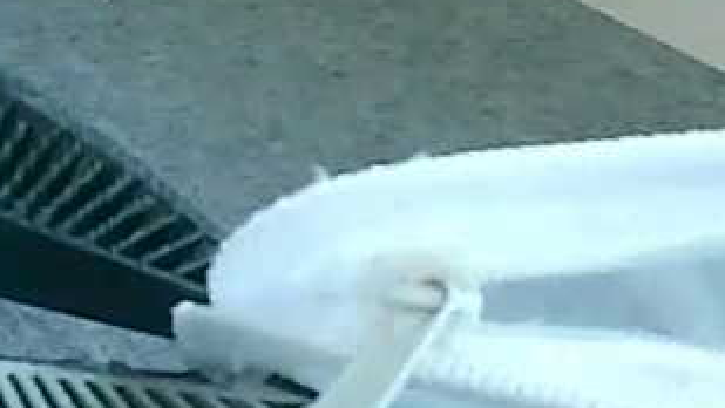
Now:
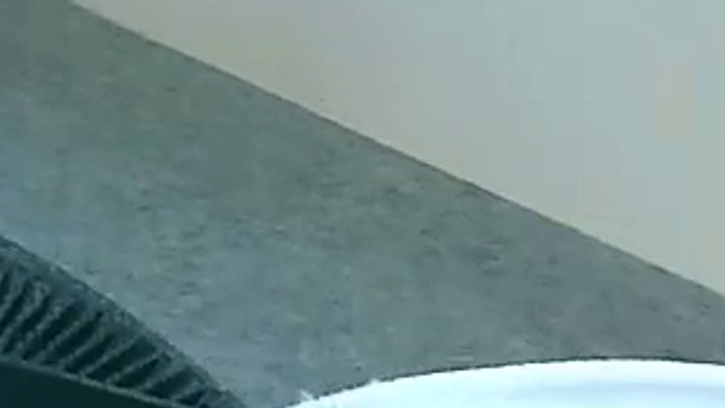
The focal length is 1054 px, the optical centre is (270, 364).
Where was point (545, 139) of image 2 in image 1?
out of view
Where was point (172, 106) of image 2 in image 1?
out of view
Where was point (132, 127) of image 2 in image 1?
out of view
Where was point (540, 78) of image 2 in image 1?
out of view
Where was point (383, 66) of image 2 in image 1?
out of view
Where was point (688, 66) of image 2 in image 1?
out of view
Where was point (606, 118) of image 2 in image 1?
out of view
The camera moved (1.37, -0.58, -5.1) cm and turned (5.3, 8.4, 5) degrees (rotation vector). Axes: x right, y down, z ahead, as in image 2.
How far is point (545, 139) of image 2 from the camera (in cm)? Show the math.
Same point in image 1: out of view, so can't triangulate
Depth: about 56.7 cm
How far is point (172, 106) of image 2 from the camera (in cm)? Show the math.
Same point in image 1: out of view, so can't triangulate
Depth: about 64.7 cm
